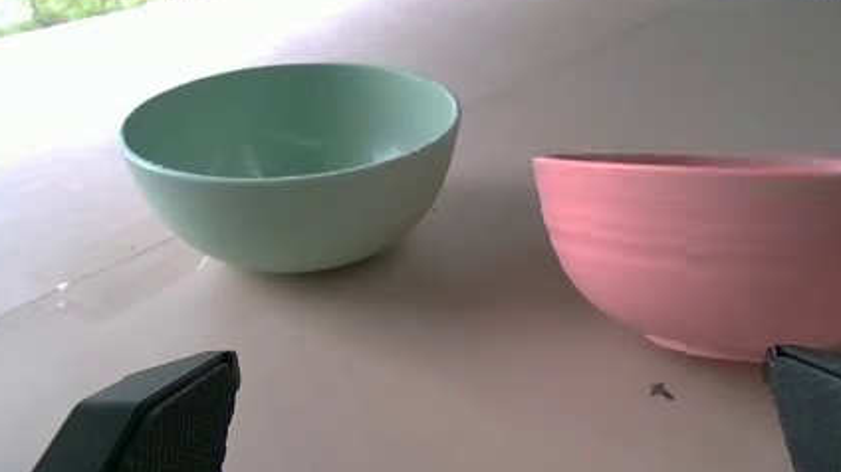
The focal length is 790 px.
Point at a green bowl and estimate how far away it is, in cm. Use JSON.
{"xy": [346, 135], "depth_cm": 37.5}
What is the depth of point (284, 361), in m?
0.27
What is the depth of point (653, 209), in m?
0.22
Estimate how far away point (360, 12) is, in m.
0.69
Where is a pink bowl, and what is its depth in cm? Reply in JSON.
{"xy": [730, 258], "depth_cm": 21.5}
